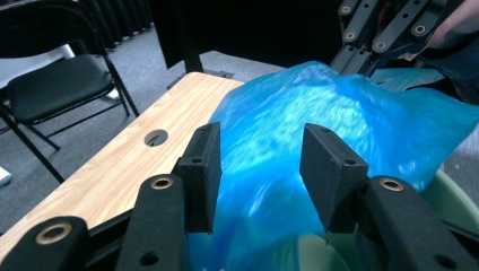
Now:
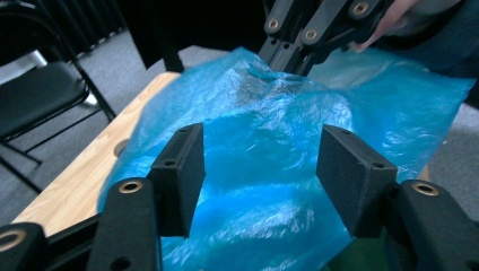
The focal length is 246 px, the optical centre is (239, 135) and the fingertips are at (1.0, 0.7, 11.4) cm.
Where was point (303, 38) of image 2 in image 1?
[374, 48]
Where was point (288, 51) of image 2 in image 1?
[363, 56]
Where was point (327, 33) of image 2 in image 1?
[392, 45]
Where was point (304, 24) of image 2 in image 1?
[371, 37]
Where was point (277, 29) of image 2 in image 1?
[353, 40]
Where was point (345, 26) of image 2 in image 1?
[404, 41]
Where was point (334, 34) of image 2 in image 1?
[397, 46]
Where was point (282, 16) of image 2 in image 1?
[358, 30]
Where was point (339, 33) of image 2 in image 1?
[400, 45]
